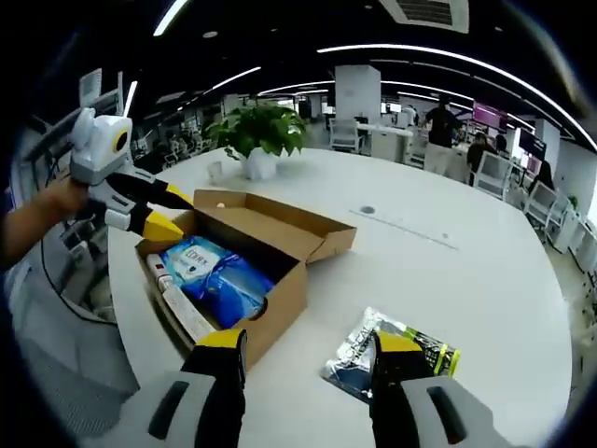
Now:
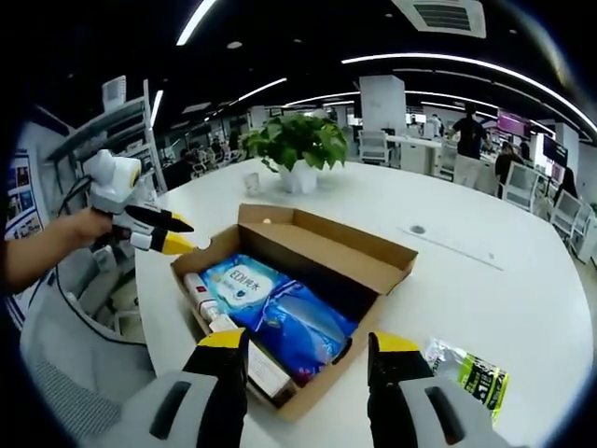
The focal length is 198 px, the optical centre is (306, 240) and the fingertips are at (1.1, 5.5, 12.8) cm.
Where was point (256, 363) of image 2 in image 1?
[193, 322]
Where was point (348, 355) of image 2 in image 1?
[267, 314]
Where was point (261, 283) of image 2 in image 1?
[209, 259]
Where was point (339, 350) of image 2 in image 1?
[258, 309]
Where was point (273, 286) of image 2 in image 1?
[218, 260]
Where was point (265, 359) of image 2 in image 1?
[201, 319]
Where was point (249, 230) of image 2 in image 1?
[203, 213]
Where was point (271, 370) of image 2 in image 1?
[204, 326]
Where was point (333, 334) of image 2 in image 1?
[258, 297]
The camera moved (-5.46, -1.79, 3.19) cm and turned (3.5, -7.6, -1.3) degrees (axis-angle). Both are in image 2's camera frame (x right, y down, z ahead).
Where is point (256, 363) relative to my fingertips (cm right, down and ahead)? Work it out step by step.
Match in image 1: (193, 322)
Lens distortion: too large to triangulate
Depth by eye ≈ 15.9 cm
Right of the camera ≈ -4.9 cm
Down from the camera ≈ 11.9 cm
From the fingertips = (right, down, depth) - fingertips = (-4.9, 11.9, 15.9) - (1.1, 5.5, 12.8) = (-6.0, 6.4, 3.1) cm
Is that point where the fingertips would close? no
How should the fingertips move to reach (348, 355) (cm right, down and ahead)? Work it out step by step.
Match in image 1: (267, 314)
Lens distortion: too large to triangulate
Depth by eye ≈ 16.2 cm
Right of the camera ≈ 3.9 cm
Down from the camera ≈ 10.9 cm
From the fingertips = (right, down, depth) - fingertips = (3.9, 10.9, 16.2) - (1.1, 5.5, 12.8) = (2.8, 5.4, 3.4) cm
Is that point where the fingertips would close? no
